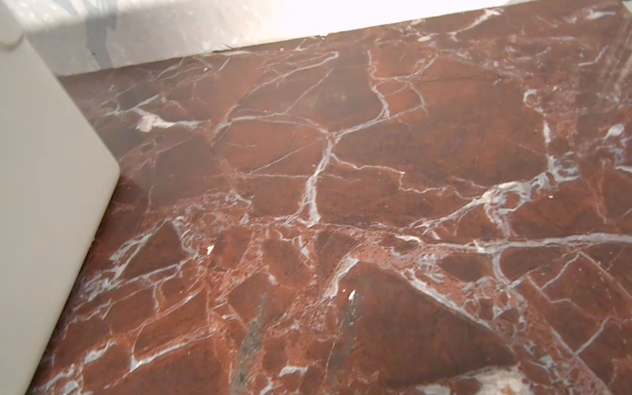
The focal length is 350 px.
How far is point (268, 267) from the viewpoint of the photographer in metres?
0.217

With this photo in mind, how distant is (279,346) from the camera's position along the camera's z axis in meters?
0.185

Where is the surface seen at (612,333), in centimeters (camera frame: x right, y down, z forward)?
(14.4, 6.1, 14.9)

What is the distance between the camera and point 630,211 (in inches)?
7.28

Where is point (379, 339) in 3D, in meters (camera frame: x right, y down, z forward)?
(0.034, 0.070, 0.175)

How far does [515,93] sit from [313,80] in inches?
6.71

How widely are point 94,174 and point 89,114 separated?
0.134m

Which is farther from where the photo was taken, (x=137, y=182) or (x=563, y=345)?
(x=137, y=182)

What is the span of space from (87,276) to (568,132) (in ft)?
1.118

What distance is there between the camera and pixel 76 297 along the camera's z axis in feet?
0.787

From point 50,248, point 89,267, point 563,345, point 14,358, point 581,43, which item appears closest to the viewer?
point 563,345

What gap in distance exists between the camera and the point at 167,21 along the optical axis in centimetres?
43.3

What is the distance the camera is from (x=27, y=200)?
0.736 ft

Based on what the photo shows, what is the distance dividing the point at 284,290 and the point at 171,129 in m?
0.196

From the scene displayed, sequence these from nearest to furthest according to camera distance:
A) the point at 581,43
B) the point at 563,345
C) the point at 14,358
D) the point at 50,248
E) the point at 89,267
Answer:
the point at 563,345, the point at 14,358, the point at 50,248, the point at 89,267, the point at 581,43

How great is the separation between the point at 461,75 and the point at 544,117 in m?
0.077

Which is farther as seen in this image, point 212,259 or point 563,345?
point 212,259

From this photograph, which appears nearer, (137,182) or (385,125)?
(385,125)

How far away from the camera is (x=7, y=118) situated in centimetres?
22.0

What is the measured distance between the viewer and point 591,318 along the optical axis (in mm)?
155

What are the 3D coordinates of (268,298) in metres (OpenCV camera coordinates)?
(-0.027, 0.056, 0.204)

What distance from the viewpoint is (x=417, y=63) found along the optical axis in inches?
12.42

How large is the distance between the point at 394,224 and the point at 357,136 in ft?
0.275
